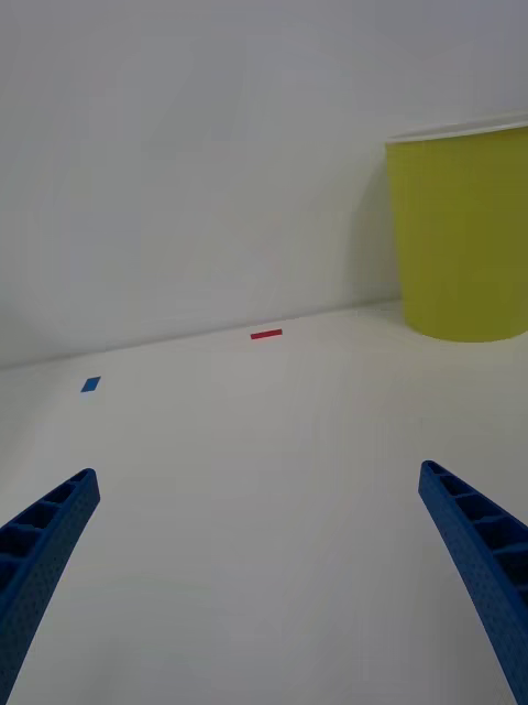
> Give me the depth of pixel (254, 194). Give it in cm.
Around 57.4 cm.
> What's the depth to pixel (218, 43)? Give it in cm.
Around 49.4 cm.
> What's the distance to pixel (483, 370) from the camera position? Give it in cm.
Around 45.6 cm.
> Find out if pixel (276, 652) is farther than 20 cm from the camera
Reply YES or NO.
YES.
